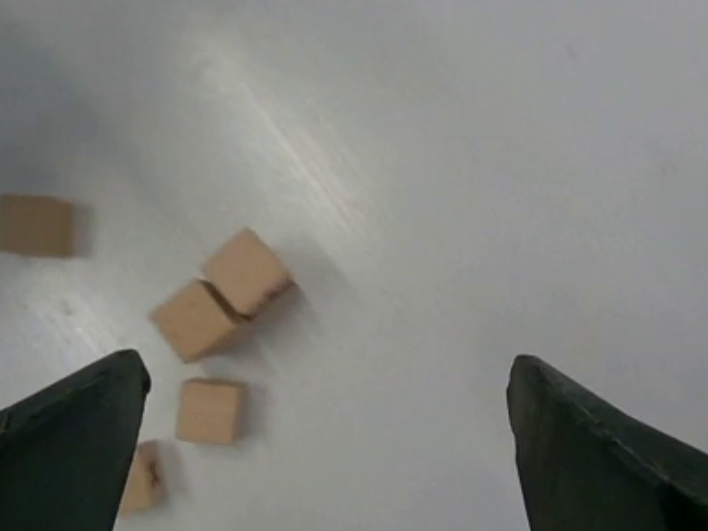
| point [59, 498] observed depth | 10.7 centimetres |
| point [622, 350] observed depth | 39.2 centimetres |
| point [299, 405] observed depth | 39.2 centimetres |
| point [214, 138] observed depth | 40.3 centimetres |
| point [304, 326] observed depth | 39.5 centimetres |
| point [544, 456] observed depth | 12.0 centimetres |
